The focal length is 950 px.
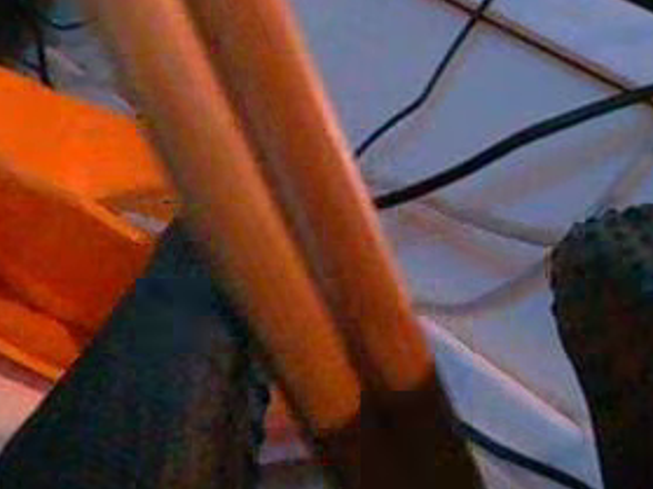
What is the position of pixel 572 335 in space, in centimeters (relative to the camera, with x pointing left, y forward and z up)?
(-2.5, 9.7, -0.9)

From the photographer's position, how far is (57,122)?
0.434m

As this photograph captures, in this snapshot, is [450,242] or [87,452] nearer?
[87,452]

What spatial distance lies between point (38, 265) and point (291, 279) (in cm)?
27.8

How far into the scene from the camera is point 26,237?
323mm

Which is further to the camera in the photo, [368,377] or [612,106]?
[612,106]

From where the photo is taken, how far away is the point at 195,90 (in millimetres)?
68

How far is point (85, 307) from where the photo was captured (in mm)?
345

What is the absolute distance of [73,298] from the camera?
1.125 feet

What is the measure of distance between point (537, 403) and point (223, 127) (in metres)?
0.432

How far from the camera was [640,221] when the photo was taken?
96 millimetres

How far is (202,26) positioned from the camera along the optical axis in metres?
0.068

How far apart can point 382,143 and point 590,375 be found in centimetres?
43.2

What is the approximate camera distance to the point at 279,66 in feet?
0.228

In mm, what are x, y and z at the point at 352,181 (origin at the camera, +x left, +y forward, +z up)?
(-2, 75, 5)

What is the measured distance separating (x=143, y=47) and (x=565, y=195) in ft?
1.413

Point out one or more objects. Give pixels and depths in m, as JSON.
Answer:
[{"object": "sticks", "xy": [244, 118], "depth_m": 0.070}]

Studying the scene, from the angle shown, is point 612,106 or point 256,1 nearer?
point 256,1
